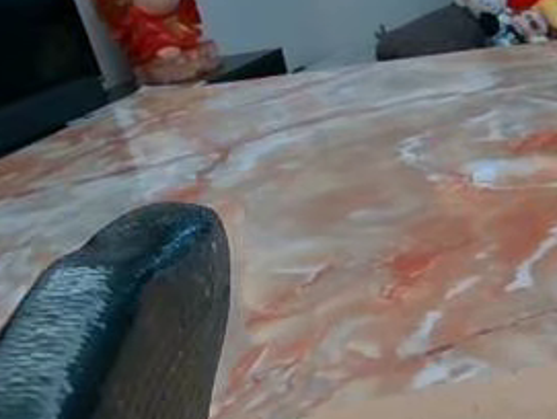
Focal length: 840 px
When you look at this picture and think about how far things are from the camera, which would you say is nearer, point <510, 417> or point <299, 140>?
Point <510, 417>.
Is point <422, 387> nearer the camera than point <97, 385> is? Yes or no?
No.
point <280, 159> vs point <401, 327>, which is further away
Point <280, 159>.
